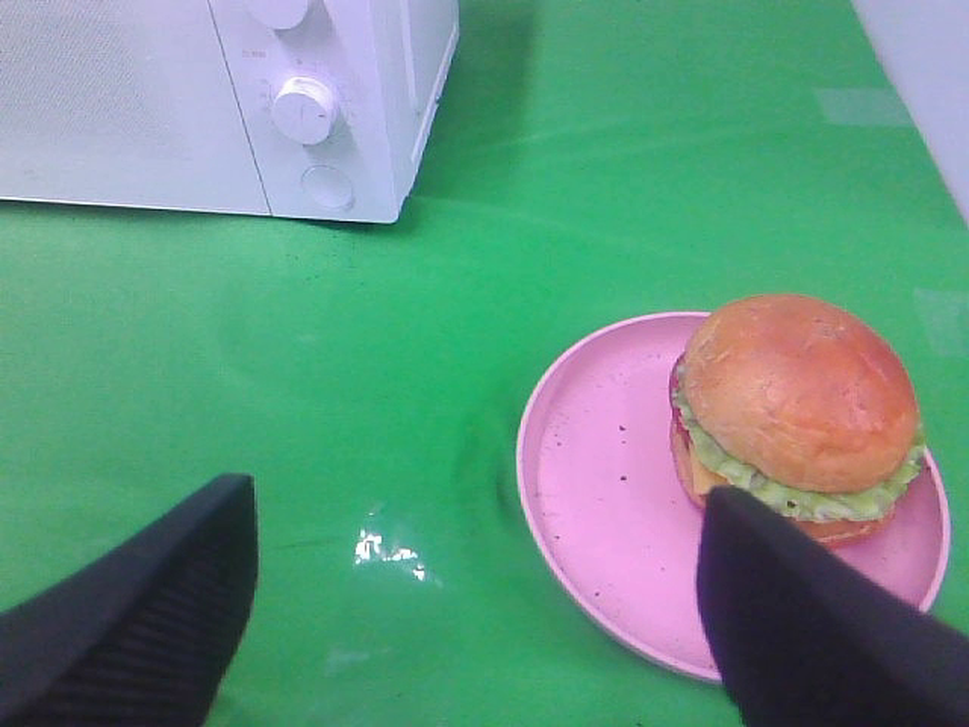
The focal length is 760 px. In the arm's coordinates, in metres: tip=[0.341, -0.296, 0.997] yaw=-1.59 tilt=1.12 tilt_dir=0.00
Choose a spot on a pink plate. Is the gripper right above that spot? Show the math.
Pink plate: pixel (606, 485)
Spot straight below the gripper: below the image
Gap right in the image ≈ 0.066 m
Gap up in the image ≈ 0.167 m
Image right, in the arm's axes = (cos(yaw), sin(yaw)) = (cos(-1.59), sin(-1.59)) = (-0.019, -1.000)
Image up, in the arm's axes = (-sin(yaw), cos(yaw)) = (1.000, -0.019)
Move = gap right · image right + gap up · image up = 0.066 · (-0.019, -1.000) + 0.167 · (1.000, -0.019) = (0.166, -0.069) m
New position = tip + move = (0.341, -0.296) + (0.166, -0.069) = (0.507, -0.365) m
Length of the move = √(0.166² + (-0.069)²) = 0.180 m
Lined up (within 0.02 m)? 0.180 ≥ 0.02, so no
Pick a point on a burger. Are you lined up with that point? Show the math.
Burger: pixel (798, 417)
Spot straight below the gripper: below the image
Gap right in the image ≈ 0.137 m
Gap up in the image ≈ 0.141 m
Image right, in the arm's axes = (cos(yaw), sin(yaw)) = (cos(-1.59), sin(-1.59)) = (-0.019, -1.000)
Image up, in the arm's axes = (-sin(yaw), cos(yaw)) = (1.000, -0.019)
Move = gap right · image right + gap up · image up = 0.137 · (-0.019, -1.000) + 0.141 · (1.000, -0.019) = (0.138, -0.140) m
New position = tip + move = (0.341, -0.296) + (0.138, -0.140) = (0.479, -0.436) m
Length of the move = √(0.138² + (-0.140)²) = 0.197 m
Lined up (within 0.02 m)? 0.197 ≥ 0.02, so no
